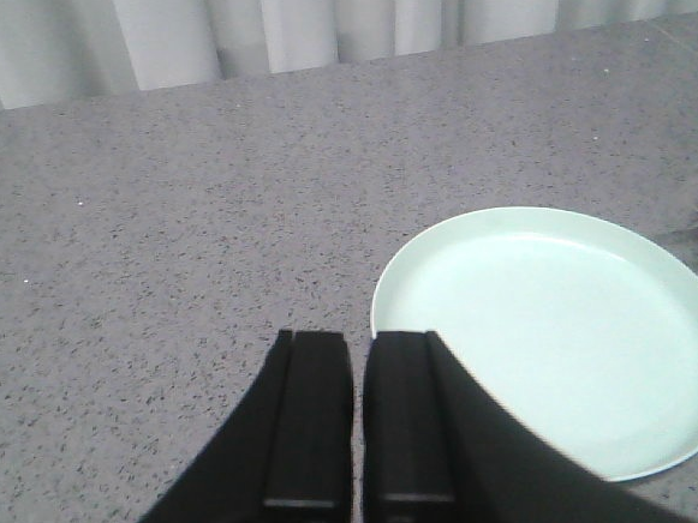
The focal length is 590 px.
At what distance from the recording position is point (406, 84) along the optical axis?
554mm

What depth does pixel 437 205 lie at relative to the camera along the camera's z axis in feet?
1.372

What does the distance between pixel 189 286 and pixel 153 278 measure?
0.026 metres

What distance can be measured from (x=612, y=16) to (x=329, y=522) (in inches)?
27.57

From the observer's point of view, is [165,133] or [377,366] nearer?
[377,366]

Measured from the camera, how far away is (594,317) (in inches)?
13.04

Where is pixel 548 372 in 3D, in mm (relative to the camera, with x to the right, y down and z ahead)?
(104, 58, 309)

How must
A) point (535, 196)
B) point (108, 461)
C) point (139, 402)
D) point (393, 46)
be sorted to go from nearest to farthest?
point (108, 461) → point (139, 402) → point (535, 196) → point (393, 46)

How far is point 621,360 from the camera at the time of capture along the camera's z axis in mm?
310

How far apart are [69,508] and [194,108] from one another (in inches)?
14.60

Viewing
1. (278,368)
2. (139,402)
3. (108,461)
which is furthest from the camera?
(139,402)

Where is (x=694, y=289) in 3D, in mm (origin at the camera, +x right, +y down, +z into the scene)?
(188, 15, 321)

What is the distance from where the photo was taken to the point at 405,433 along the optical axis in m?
0.087

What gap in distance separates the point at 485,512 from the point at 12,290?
0.395 m

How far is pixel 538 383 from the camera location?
0.999ft

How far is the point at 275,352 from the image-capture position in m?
0.104

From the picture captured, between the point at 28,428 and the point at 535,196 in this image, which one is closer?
the point at 28,428

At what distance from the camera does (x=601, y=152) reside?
1.475 feet

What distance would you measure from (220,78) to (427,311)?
0.382m

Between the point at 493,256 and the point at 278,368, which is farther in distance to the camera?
the point at 493,256

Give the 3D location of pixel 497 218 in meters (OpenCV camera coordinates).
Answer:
(0.096, -0.028, 0.379)

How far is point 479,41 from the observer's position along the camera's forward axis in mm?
629

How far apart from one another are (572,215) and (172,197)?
0.941 feet
